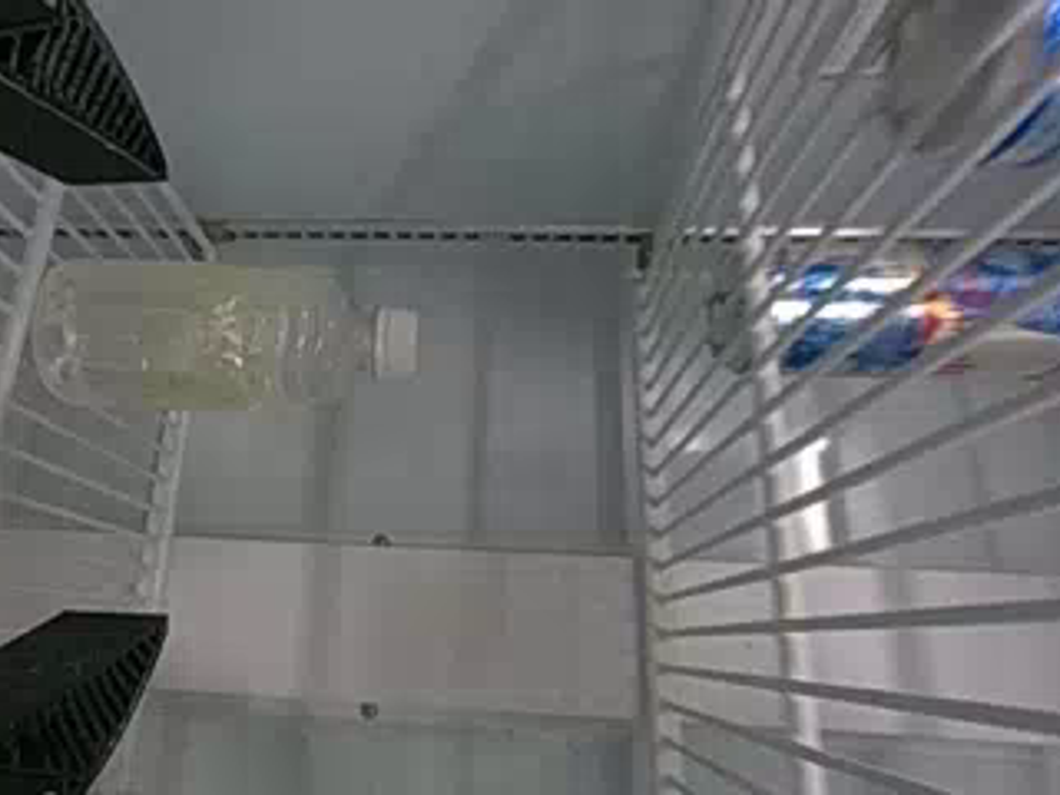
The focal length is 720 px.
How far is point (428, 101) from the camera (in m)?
0.34
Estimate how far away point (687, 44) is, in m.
0.30
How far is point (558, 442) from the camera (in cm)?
44.6
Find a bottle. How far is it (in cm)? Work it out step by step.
Position in the image: (207, 339)
Endpoints: (34, 332), (414, 345)
Span in pixels = sqrt((414 - 34)**2 + (345 - 332)**2) = 380 px
True span ~ 15.2 cm
Distance from the camera = focal length * true span / span in pixels = 720 * 15.2 / 380 = 28.8 cm
